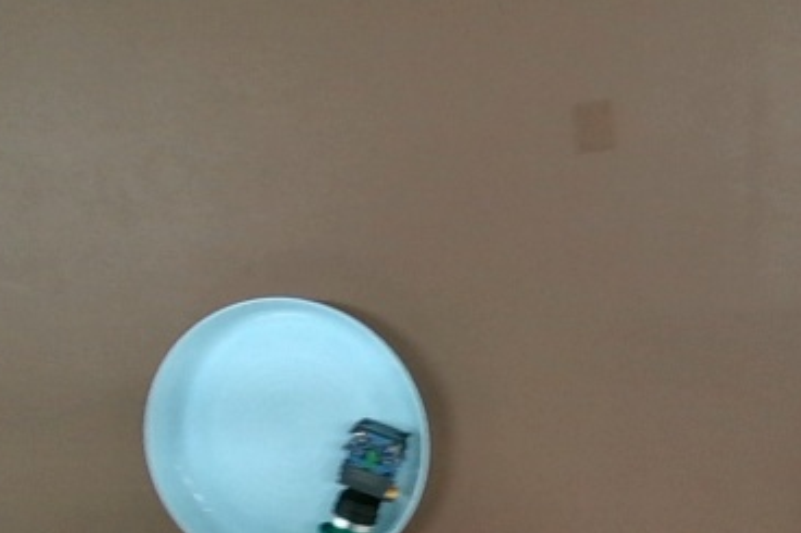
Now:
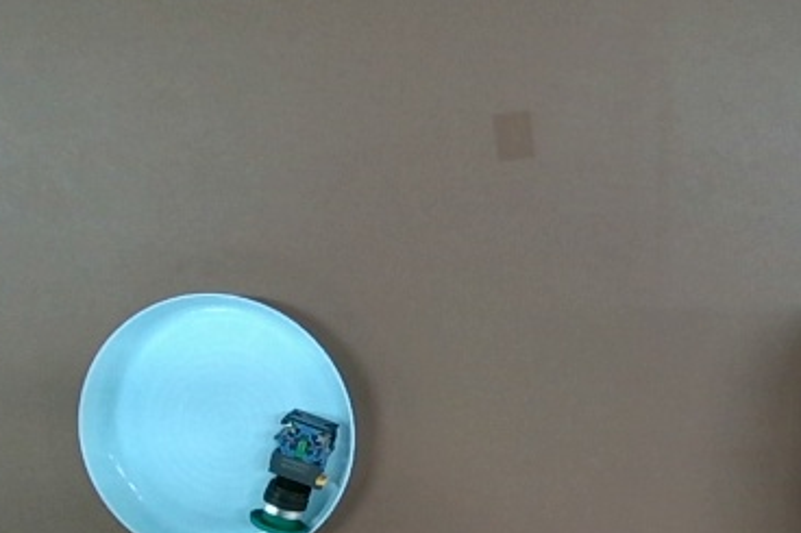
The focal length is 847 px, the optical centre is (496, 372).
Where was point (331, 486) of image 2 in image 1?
[403, 498]
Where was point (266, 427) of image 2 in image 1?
[335, 436]
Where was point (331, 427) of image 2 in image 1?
[403, 436]
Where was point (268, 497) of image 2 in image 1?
[338, 509]
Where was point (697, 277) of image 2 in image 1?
[793, 274]
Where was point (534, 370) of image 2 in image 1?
[616, 376]
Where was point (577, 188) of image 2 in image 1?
[662, 181]
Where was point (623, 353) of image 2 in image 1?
[712, 357]
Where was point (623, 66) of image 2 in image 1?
[711, 49]
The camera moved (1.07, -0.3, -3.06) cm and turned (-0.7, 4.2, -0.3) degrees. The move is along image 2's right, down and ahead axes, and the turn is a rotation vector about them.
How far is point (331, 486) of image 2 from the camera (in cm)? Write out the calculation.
Same point in image 1: (403, 498)
Lens distortion: small
Corrected for the turn = (403, 498) rotated by (0.7, -4.2, 0.3) degrees = (339, 488)
Parallax in x = 339 - 331 = 8 px, too small to triangulate
Depth ≈ 56.5 cm
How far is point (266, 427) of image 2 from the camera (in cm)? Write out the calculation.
Same point in image 1: (335, 436)
Lens distortion: small
Corrected for the turn = (335, 436) rotated by (0.7, -4.2, 0.3) degrees = (269, 426)
Parallax in x = 269 - 266 = 3 px, too small to triangulate
Depth ≈ 57.1 cm
